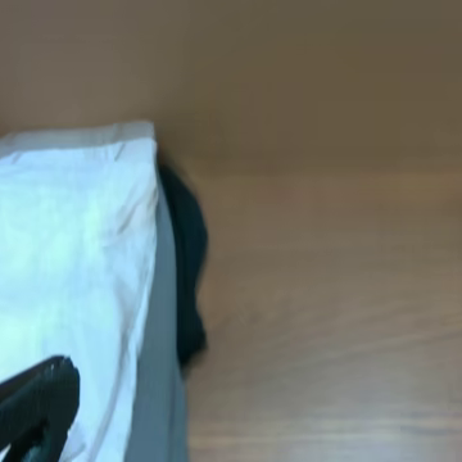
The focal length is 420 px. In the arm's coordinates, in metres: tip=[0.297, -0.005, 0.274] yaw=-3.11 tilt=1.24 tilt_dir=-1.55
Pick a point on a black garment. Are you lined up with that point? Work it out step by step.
Black garment: at (190, 232)
Spot straight below the gripper: below the picture
Gap right in the picture ~ -0.094 m
Gap up in the picture ~ 0.301 m
Picture right, in the arm's axes = (cos(yaw), sin(yaw)) = (cos(-3.11), sin(-3.11)) = (-1.000, -0.032)
Picture up, in the arm's axes = (-sin(yaw), cos(yaw)) = (0.032, -1.000)
Move = gap right * picture right + gap up * picture up = -0.094 * (-1.000, -0.032) + 0.301 * (0.032, -1.000) = (0.104, -0.298) m
New position = tip + move = (0.297, -0.005) + (0.104, -0.298) = (0.401, -0.303) m
Distance to move = sqrt(0.104**2 + (-0.298)**2) = 0.316 m
Lined up (within 0.02 m)? 0.316 >= 0.02, so no
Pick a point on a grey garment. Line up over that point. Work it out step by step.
Grey garment: at (158, 411)
Spot straight below the gripper: below the picture
Gap right in the picture ~ -0.087 m
Gap up in the picture ~ 0.093 m
Picture right, in the arm's axes = (cos(yaw), sin(yaw)) = (cos(-3.11), sin(-3.11)) = (-1.000, -0.032)
Picture up, in the arm's axes = (-sin(yaw), cos(yaw)) = (0.032, -1.000)
Move = gap right * picture right + gap up * picture up = -0.087 * (-1.000, -0.032) + 0.093 * (0.032, -1.000) = (0.090, -0.090) m
New position = tip + move = (0.297, -0.005) + (0.090, -0.090) = (0.387, -0.095) m
Distance to move = sqrt(0.090**2 + (-0.090)**2) = 0.127 m
Lined up before the move (within 0.02 m)? 0.127 >= 0.02, so no
